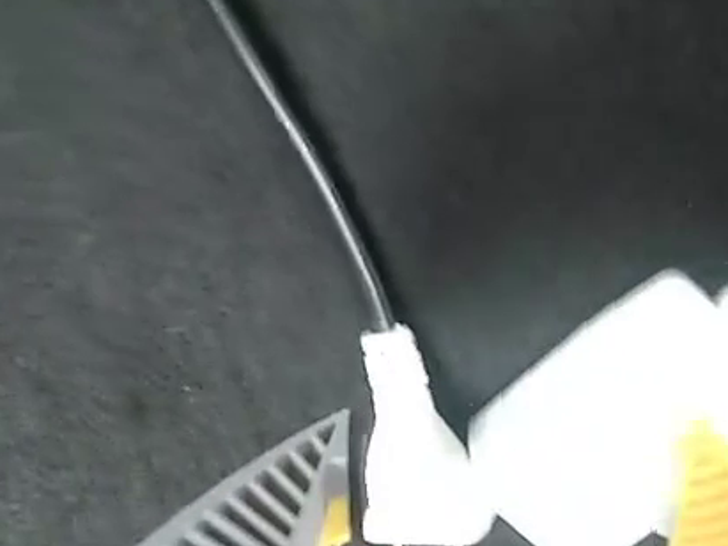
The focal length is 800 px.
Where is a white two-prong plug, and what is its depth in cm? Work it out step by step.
Pixel: (425, 497)
Edges: (365, 466), (473, 466)
Size in the image = 473 - 365 = 108 px
Actual size: about 2.0 cm
Distance from the camera = focal length * actual size / size in the image = 800 * 2.0 / 108 = 14.8 cm
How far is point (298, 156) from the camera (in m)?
0.135
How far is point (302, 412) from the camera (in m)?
0.152
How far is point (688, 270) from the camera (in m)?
0.141
